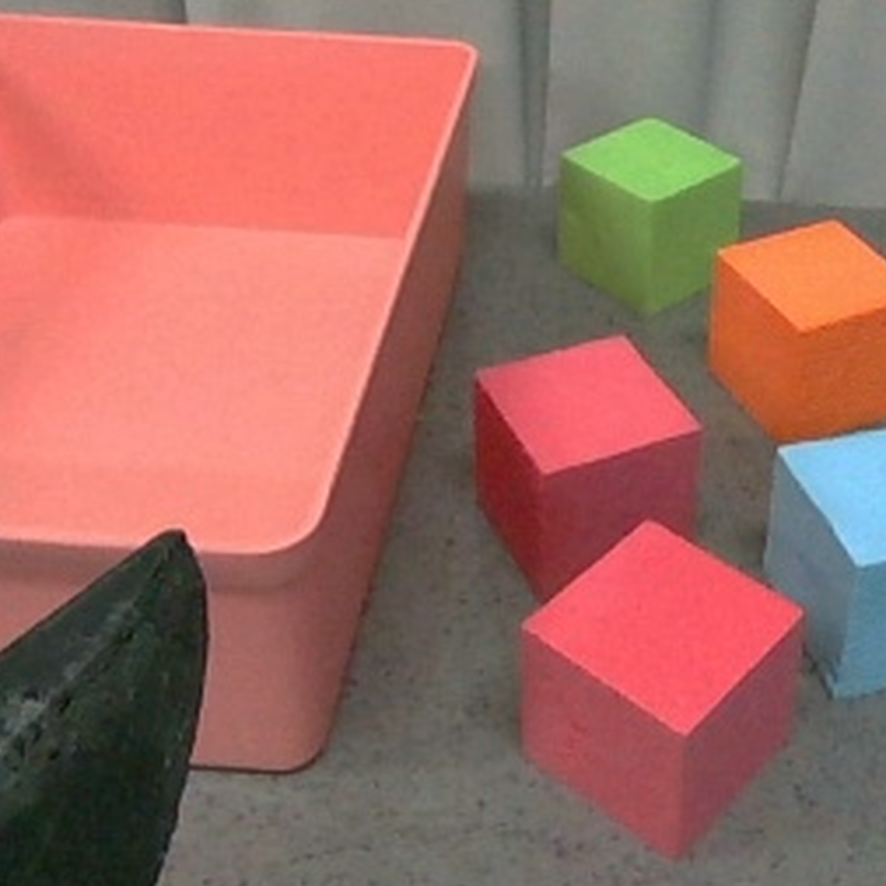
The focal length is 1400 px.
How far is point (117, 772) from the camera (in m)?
0.08
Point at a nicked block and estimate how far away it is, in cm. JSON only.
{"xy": [663, 660], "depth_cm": 38.4}
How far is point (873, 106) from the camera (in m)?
0.69
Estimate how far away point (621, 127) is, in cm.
70.9
